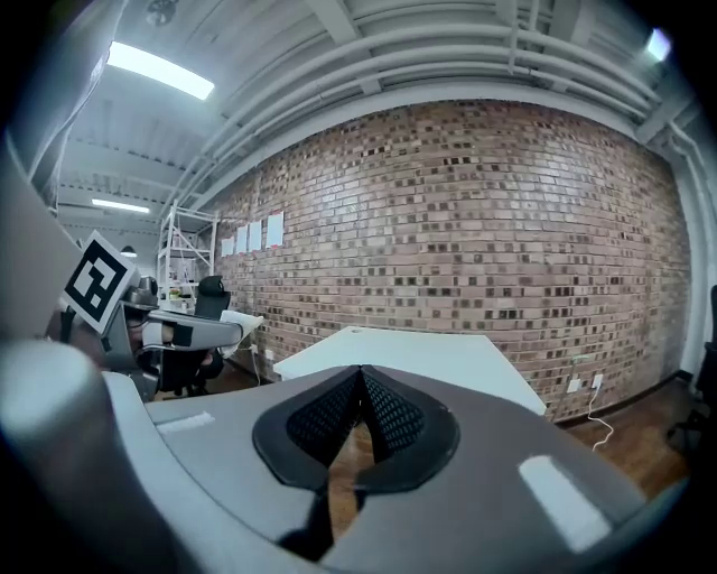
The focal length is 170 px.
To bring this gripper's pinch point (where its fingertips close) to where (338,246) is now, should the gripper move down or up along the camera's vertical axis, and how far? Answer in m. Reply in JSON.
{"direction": "up", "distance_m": 0.305}

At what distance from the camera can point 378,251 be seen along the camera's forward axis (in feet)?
3.306

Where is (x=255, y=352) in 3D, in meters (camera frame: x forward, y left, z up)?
(1.490, 1.061, -0.702)

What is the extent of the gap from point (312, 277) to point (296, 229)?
42.5cm

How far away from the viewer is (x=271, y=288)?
1.375m

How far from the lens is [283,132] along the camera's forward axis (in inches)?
53.98

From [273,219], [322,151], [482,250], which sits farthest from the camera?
[273,219]

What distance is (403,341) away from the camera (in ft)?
2.546

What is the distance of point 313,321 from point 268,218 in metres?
1.049

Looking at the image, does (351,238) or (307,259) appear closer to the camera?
(351,238)

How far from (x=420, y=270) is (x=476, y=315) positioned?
395 millimetres

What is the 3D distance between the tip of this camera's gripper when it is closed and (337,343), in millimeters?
704

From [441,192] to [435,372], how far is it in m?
0.928

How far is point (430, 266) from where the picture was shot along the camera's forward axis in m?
0.893

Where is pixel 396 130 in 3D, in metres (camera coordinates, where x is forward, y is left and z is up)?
(0.943, -0.253, 1.086)

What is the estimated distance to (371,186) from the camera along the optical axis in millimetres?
1022

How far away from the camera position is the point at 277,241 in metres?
1.348

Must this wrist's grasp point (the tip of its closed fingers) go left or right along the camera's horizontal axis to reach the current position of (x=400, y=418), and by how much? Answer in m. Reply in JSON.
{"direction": "right", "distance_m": 0.026}

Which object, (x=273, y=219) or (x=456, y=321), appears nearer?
(x=456, y=321)

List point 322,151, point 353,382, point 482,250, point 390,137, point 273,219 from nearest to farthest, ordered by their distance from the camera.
point 353,382
point 482,250
point 390,137
point 322,151
point 273,219

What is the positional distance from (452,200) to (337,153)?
931mm

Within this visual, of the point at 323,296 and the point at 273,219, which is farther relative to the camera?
the point at 273,219

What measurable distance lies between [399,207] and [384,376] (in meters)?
1.028

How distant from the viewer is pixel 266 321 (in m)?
1.410

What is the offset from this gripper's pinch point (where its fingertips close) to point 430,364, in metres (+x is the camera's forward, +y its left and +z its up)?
(0.420, -0.250, -0.228)

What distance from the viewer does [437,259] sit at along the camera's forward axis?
34.57 inches

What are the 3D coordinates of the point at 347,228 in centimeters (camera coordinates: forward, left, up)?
(108.6, 8.3, 36.8)
